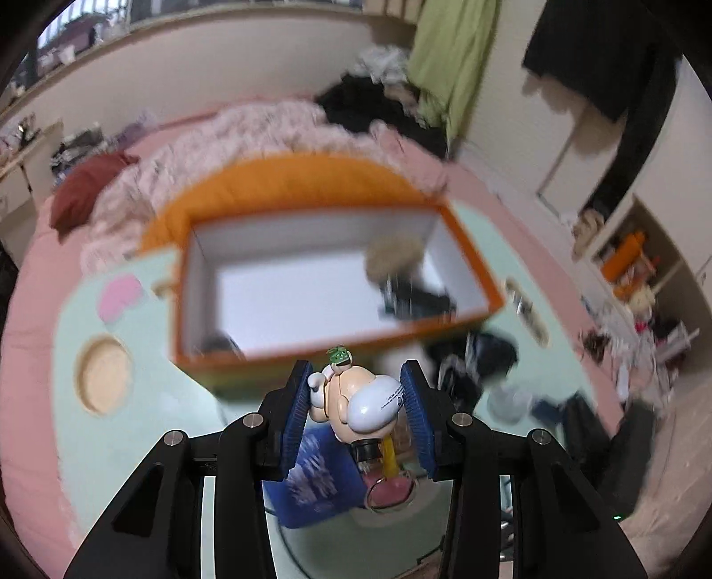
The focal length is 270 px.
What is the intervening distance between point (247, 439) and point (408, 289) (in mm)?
204

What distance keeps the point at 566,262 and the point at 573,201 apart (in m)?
0.231

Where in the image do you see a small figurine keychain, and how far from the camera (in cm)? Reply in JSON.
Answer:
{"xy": [356, 408], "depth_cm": 9.8}

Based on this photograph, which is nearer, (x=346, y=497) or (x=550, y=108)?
(x=346, y=497)

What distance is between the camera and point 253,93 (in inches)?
40.45

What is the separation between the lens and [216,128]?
0.677 meters

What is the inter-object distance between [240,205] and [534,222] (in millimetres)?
1069

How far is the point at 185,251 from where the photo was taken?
18.7cm

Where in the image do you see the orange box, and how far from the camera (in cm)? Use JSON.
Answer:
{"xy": [472, 263], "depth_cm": 23.0}

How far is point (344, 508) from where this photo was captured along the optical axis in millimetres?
118

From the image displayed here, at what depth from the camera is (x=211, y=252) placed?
9.15 inches

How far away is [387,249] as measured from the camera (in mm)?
265

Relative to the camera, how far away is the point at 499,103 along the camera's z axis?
2.515 feet

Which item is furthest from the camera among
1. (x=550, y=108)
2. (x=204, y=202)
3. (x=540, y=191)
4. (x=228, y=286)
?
(x=540, y=191)

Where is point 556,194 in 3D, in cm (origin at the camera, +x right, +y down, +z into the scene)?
(74.8, -38.6, 75.4)

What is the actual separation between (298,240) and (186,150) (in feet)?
2.133

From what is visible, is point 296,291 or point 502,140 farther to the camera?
point 502,140

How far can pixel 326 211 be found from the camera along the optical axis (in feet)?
0.793

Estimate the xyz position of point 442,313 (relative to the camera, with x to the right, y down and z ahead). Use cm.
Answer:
(7.9, 1.3, 23.7)
